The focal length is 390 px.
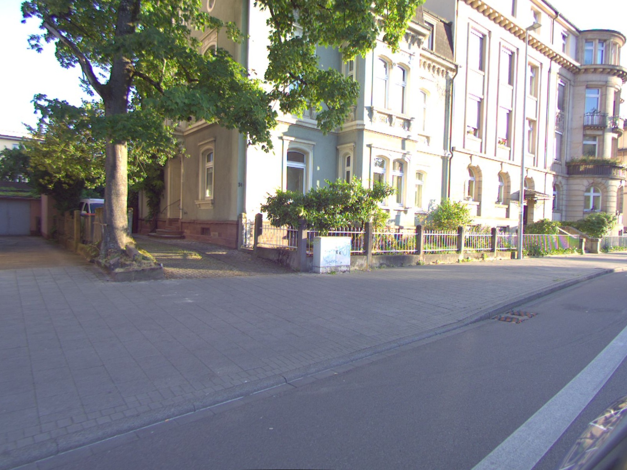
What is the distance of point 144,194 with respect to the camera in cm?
1999

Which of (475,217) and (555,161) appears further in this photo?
(555,161)

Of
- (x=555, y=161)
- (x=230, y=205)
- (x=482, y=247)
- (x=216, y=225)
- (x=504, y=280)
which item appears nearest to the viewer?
(x=504, y=280)

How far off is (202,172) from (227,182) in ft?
8.01

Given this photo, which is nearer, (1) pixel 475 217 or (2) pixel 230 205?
(2) pixel 230 205

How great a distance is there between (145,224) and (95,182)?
11.0 metres

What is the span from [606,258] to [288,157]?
663 inches

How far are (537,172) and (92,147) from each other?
2765 centimetres

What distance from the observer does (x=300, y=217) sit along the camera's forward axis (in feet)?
34.4

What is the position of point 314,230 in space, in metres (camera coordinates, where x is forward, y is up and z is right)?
(10.79, 0.14, 0.00)

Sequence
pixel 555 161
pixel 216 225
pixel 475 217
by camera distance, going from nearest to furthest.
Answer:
pixel 216 225
pixel 475 217
pixel 555 161

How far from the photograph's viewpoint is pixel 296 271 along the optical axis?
10.3m

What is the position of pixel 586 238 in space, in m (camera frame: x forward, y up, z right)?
(23.62, -0.20, 15.76)

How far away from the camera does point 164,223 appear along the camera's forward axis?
19.4 m

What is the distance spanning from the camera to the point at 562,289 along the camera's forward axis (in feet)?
34.8

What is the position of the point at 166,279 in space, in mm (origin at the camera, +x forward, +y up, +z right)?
(8083, -897, -3132)

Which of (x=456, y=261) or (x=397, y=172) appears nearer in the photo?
(x=456, y=261)

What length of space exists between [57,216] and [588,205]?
41051mm

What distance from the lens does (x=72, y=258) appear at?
1048 cm

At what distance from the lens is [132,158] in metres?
11.0

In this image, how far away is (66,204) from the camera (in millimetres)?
18154

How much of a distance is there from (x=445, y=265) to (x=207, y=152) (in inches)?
394

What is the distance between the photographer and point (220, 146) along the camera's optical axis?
14.4 metres
